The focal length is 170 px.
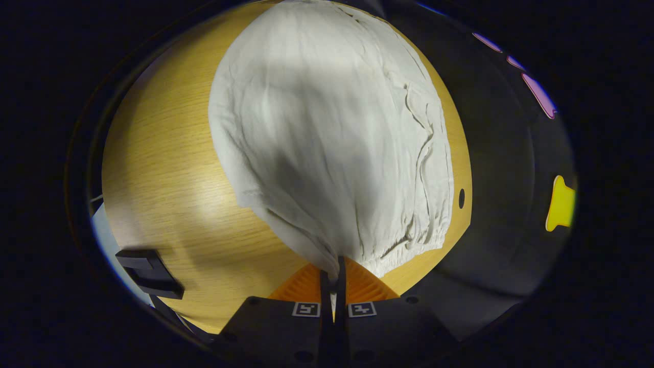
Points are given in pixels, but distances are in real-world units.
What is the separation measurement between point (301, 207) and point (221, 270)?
3.74 inches

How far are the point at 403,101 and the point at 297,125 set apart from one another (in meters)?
0.18

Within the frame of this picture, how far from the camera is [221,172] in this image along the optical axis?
0.10 metres

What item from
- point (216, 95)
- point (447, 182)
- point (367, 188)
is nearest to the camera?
point (216, 95)

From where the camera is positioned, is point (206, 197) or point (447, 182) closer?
point (206, 197)

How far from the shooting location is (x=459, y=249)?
1.309 ft

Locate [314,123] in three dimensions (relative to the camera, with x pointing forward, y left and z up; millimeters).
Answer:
(132, 12, 63)

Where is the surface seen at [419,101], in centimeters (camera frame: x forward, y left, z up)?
(22.3, -16.5, 17.7)

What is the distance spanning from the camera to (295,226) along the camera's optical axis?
117 mm

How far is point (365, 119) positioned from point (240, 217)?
15.6cm

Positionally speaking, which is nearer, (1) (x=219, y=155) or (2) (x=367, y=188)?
(1) (x=219, y=155)

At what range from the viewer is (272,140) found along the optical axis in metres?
0.12

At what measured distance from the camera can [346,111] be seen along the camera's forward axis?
0.15 metres

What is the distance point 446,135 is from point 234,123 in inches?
14.80

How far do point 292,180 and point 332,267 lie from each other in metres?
0.08

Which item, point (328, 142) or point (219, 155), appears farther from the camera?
point (328, 142)

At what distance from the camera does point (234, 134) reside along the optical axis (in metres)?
0.10

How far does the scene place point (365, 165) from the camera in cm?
15.3

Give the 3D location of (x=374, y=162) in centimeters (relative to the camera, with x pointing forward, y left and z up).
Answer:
(15.8, -4.7, 3.0)

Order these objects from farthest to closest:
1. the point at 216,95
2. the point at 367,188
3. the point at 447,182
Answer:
1. the point at 447,182
2. the point at 367,188
3. the point at 216,95

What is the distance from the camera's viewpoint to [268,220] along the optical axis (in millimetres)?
111

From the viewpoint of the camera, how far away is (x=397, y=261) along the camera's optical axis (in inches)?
7.13

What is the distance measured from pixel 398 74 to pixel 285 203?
0.955 feet
